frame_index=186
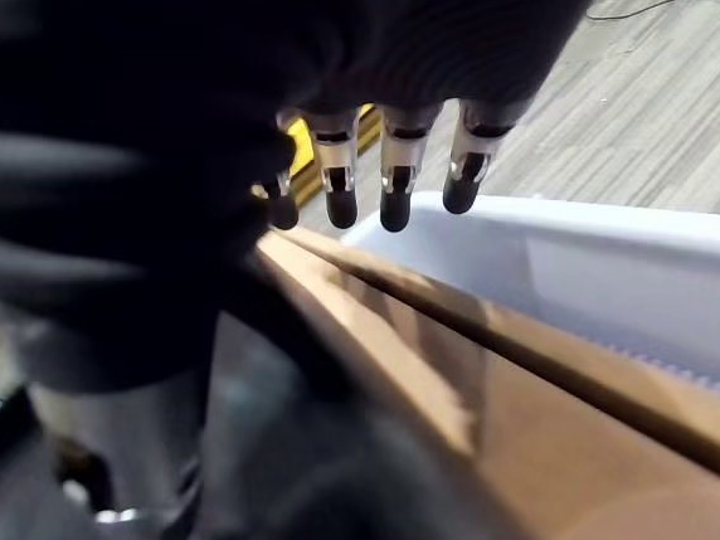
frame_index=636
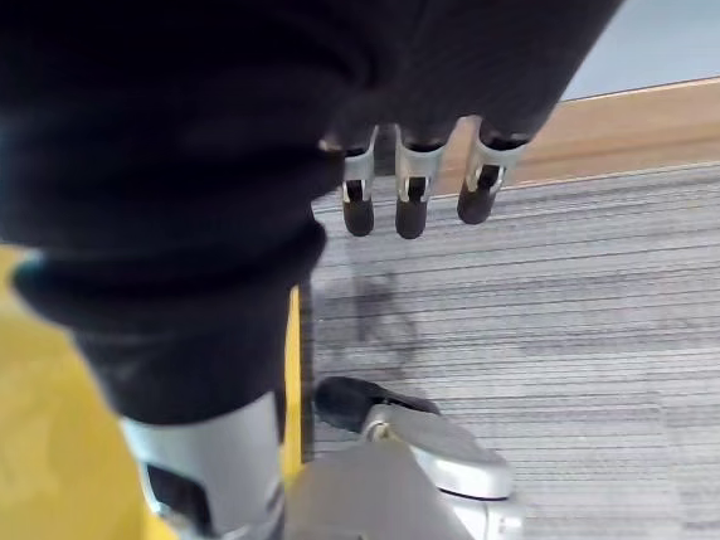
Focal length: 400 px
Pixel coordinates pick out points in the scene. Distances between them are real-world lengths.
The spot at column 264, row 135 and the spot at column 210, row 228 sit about 2 cm from each other.
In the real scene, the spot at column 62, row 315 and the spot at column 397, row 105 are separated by 9 cm, point to point.
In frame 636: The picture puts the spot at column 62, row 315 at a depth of 7 cm.
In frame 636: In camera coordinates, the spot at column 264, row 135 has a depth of 7 cm.
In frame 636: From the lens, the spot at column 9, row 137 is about 6 cm away.
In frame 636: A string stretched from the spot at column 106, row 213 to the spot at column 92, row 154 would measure 1 cm.
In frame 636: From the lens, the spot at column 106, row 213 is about 7 cm away.
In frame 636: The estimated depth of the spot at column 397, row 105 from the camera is 10 cm.
